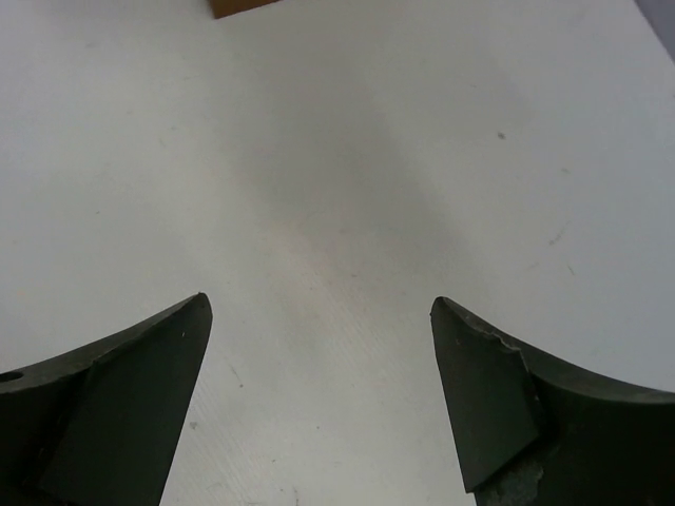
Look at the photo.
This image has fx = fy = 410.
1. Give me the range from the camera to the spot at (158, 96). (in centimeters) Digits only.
34.9
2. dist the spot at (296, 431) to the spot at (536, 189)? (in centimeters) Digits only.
31.0
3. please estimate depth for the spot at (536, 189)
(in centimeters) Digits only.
39.0
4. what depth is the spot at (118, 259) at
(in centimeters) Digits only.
33.3
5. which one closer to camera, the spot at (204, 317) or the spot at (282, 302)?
spot at (204, 317)
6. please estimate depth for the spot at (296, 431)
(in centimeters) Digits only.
34.0
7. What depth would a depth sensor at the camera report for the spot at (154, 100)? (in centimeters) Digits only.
34.9
